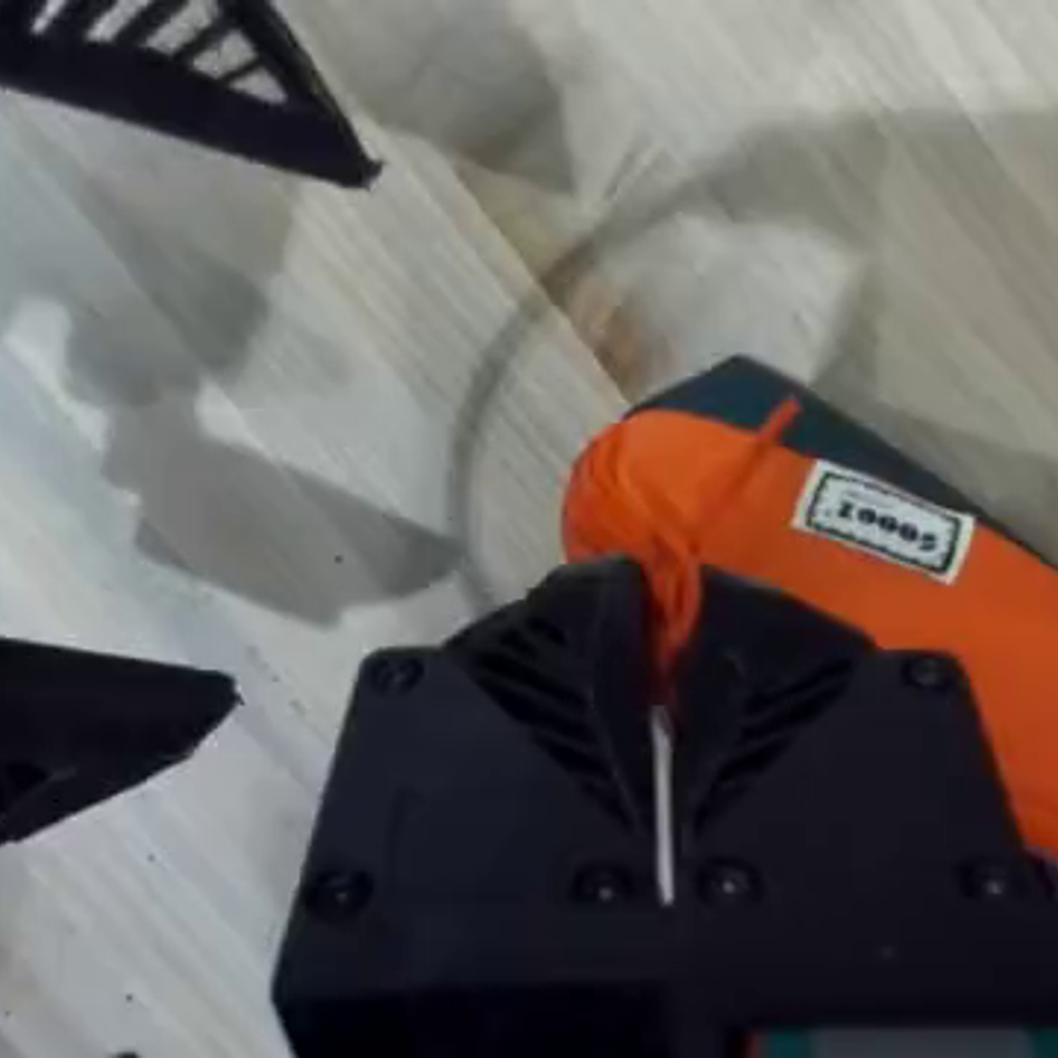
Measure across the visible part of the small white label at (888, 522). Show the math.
Actual span ≈ 3.7 cm
Edges: (803, 491), (965, 551)
Span in the image = √((965 - 803)² + (551 - 491)²) = 173 px
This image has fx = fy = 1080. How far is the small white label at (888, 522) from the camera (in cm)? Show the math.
Distance from the camera = focal length · actual span / span in the image = 1080 · 3.7 / 173 = 23.1 cm
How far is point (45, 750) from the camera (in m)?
0.182
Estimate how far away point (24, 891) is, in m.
0.357
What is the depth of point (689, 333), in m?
0.272
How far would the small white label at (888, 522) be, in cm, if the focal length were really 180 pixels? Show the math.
Distance from the camera = focal length · actual span / span in the image = 180 · 3.7 / 173 = 3.8 cm
